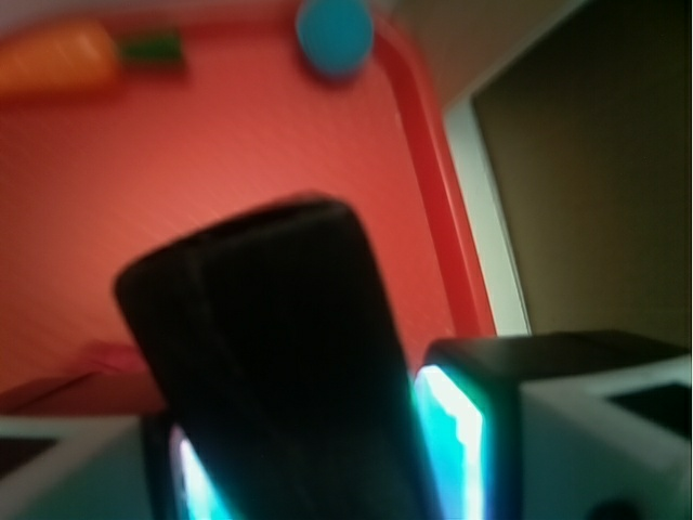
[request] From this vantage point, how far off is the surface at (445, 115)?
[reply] 206 millimeters
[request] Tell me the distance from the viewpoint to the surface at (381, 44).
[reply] 203 millimeters
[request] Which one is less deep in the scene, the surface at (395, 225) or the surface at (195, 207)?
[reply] the surface at (195, 207)
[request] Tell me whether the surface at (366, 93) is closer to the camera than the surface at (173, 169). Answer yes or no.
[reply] no
